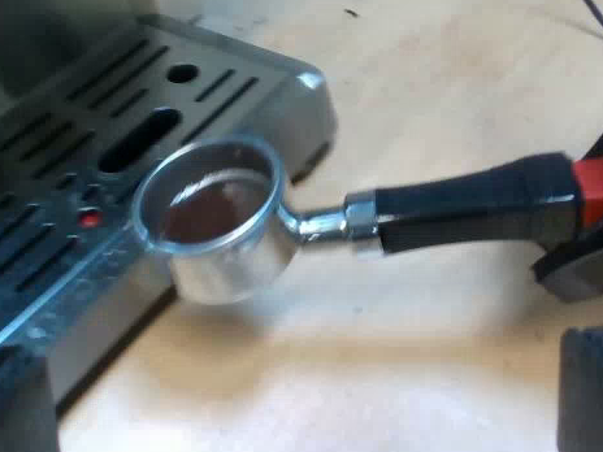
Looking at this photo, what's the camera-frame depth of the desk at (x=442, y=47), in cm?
54.8 centimetres
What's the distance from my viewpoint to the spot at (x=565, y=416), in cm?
11.9 centimetres
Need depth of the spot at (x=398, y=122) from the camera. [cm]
49.1 centimetres
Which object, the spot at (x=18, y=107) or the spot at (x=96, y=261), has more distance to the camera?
the spot at (x=18, y=107)
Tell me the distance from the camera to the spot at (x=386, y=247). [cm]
29.3 centimetres
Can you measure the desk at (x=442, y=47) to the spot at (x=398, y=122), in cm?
9.0 centimetres
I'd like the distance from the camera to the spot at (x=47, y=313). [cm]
32.3 centimetres
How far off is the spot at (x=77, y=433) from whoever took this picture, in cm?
34.5 centimetres
